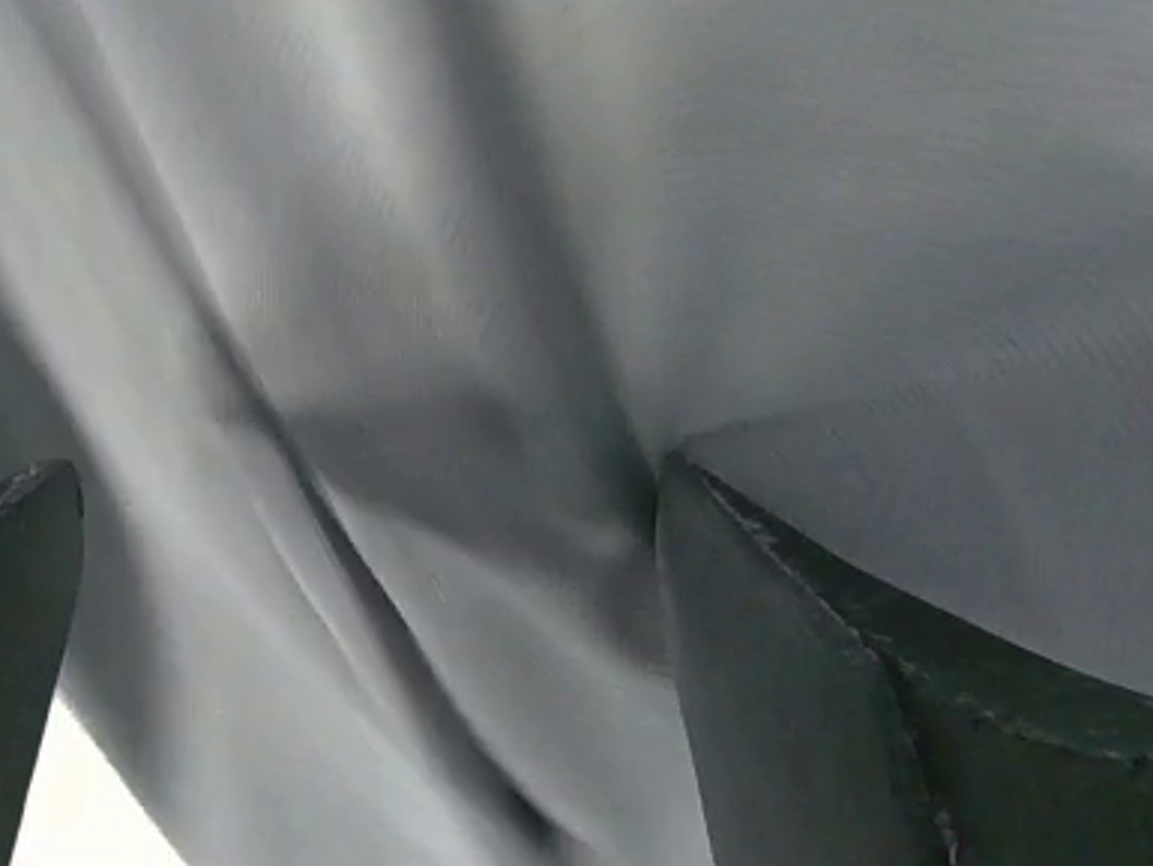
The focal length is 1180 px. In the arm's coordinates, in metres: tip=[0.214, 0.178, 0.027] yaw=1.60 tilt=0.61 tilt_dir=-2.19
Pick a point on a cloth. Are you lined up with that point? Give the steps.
Cloth: pixel (354, 88)
Where the gripper would land if it went straight down: (441, 415)
Error right in the picture ≈ -0.013 m
Error up in the picture ≈ 0.044 m
Picture right, in the arm's axes = (cos(yaw), sin(yaw)) = (cos(1.60), sin(1.60)) = (-0.029, 1.000)
Picture up, in the arm's axes = (-sin(yaw), cos(yaw)) = (-1.000, -0.029)
Move = error right × picture right + error up × picture up = -0.013 × (-0.029, 1.000) + 0.044 × (-1.000, -0.029) = (-0.044, -0.014) m
New position = tip + move = (0.214, 0.178) + (-0.044, -0.014) = (0.170, 0.164) m
Length of the move = √((-0.044)² + (-0.014)²) = 0.046 m
Lined up (within 0.02 m)? 0.046 ≥ 0.02, so no
